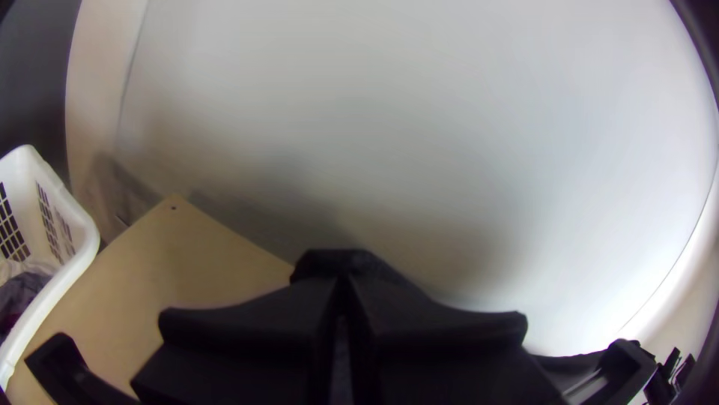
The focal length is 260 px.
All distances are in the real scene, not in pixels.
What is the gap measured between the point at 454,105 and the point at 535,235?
0.964 feet

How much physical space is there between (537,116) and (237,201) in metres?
0.552

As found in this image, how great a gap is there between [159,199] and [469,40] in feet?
2.327

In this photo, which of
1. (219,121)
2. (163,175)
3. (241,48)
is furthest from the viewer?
(163,175)

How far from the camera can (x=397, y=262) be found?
46.9cm

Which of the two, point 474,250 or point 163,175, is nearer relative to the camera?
point 474,250

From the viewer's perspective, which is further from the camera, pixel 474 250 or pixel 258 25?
pixel 474 250

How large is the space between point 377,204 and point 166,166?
460 mm

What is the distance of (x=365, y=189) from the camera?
16.27 inches

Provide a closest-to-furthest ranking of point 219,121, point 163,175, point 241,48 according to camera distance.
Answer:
point 241,48 < point 219,121 < point 163,175

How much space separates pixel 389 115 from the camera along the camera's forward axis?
352 mm

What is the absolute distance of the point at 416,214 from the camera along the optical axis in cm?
41.7

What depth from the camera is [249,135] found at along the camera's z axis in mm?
408

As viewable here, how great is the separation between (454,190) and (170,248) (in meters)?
0.423

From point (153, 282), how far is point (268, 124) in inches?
11.45

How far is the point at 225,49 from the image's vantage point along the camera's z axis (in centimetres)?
34.3

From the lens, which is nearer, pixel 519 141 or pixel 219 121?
pixel 519 141

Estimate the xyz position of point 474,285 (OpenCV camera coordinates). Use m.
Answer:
(0.274, 0.160, 0.465)

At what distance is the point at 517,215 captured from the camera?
1.241 feet

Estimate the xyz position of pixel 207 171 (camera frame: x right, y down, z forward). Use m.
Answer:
(-0.265, -0.071, 0.459)

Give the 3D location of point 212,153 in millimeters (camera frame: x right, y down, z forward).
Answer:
(-243, -102, 439)

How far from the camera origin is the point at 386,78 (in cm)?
32.8

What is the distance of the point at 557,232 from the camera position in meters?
0.374
